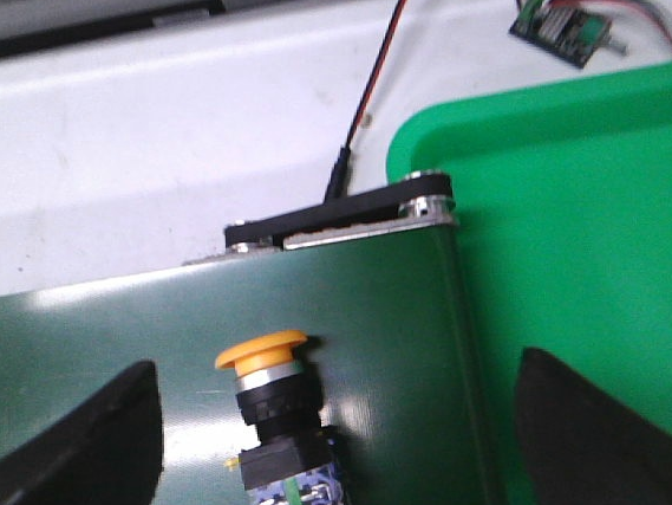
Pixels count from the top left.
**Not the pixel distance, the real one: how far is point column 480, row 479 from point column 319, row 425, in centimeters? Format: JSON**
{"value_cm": 6.6}

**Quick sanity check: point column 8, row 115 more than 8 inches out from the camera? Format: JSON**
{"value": true}

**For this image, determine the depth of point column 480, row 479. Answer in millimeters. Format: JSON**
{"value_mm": 229}

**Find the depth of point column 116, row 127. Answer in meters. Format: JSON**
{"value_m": 0.369}

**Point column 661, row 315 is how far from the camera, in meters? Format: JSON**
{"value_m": 0.297}

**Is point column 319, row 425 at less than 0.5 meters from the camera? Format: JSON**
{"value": true}

